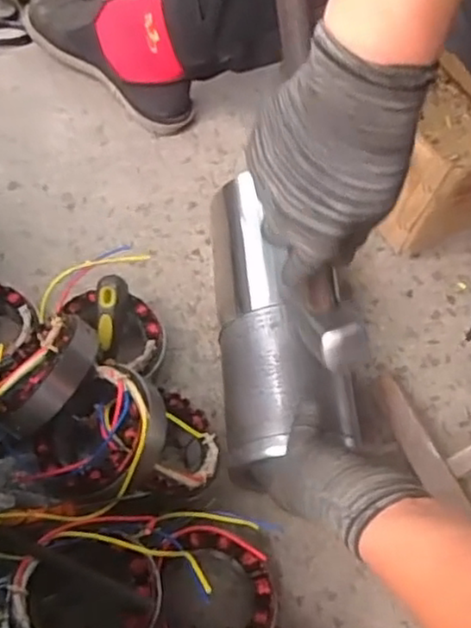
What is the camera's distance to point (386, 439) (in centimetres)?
67.1

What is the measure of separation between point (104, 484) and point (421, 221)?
443mm

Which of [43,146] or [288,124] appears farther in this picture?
[43,146]

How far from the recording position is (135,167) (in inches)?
32.24

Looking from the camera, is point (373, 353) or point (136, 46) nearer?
point (373, 353)

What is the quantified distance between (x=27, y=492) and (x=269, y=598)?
0.228 metres

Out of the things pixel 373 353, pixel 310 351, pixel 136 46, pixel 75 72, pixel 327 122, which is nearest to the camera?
pixel 327 122

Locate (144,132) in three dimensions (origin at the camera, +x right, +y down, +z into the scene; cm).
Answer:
(-11.7, -22.7, 85.5)

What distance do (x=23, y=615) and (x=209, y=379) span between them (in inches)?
12.06

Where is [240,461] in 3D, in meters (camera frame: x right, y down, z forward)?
(0.004, 0.125, 0.545)

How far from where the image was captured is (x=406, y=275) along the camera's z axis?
0.779 metres

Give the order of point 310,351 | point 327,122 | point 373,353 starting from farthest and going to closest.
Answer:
1. point 373,353
2. point 310,351
3. point 327,122

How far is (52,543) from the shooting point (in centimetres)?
48.6

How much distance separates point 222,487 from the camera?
61.1 cm

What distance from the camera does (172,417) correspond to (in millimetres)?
589

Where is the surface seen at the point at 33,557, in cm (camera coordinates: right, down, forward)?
(-15.5, 18.7, 47.7)

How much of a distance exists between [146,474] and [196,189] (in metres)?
0.398

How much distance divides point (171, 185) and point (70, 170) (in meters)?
0.123

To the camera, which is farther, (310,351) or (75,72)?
(75,72)

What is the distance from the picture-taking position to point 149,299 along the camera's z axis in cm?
72.1

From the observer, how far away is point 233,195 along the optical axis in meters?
0.694

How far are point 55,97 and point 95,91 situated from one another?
0.170 feet

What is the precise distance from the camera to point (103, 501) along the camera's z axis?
19.96 inches
